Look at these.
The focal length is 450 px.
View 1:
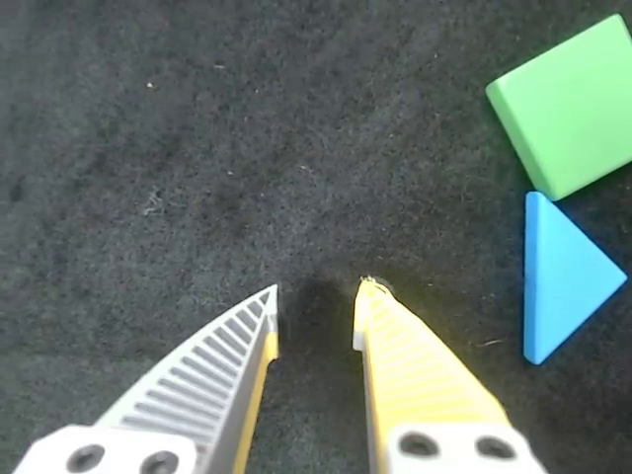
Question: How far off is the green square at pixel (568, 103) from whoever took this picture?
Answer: around 11.3 cm

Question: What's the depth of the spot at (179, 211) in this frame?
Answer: around 13.0 cm

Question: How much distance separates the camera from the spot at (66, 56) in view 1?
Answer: around 12.6 cm

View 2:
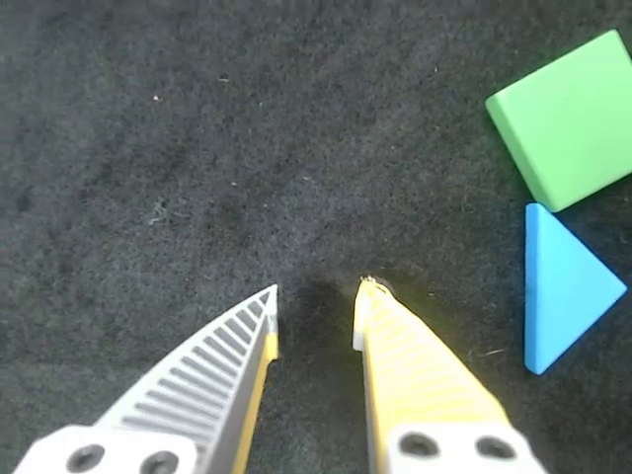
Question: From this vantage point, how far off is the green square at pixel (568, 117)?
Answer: around 11.5 cm

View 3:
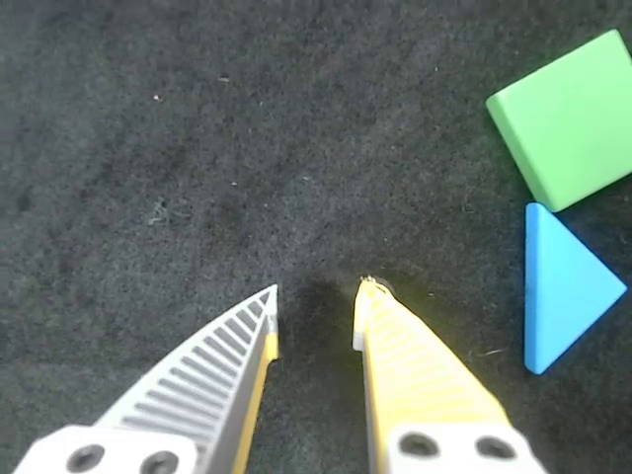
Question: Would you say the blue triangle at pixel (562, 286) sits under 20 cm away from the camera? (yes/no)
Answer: yes

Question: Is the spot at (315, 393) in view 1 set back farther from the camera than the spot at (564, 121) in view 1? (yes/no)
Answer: yes

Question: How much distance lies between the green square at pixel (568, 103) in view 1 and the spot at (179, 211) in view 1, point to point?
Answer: around 10.7 cm

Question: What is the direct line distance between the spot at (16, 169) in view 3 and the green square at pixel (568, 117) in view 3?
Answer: around 15.3 cm

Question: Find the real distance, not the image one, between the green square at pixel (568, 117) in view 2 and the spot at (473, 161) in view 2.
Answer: around 2.5 cm

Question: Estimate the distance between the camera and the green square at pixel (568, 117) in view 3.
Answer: around 11.5 cm

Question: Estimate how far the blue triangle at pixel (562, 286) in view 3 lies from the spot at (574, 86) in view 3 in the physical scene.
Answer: around 5.2 cm

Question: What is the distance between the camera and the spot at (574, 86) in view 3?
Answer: around 11.4 cm

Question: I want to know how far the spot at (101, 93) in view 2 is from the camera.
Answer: around 12.9 cm

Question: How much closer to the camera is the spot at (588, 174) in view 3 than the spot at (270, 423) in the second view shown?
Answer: 2.2 cm

